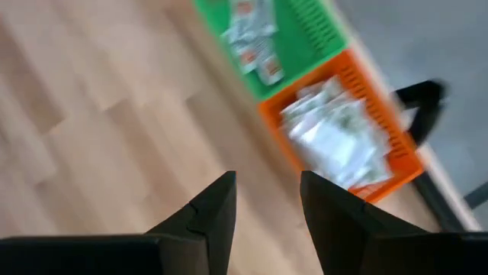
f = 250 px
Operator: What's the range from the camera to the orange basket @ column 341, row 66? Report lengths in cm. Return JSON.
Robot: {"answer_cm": 26.8}
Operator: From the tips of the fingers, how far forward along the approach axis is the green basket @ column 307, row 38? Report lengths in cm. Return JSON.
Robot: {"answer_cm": 22.7}
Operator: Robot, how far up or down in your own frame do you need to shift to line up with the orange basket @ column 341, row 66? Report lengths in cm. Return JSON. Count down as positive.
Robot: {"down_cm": -3.4}
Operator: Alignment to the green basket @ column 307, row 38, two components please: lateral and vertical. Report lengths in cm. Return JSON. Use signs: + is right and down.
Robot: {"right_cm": 6.0, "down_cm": -6.3}
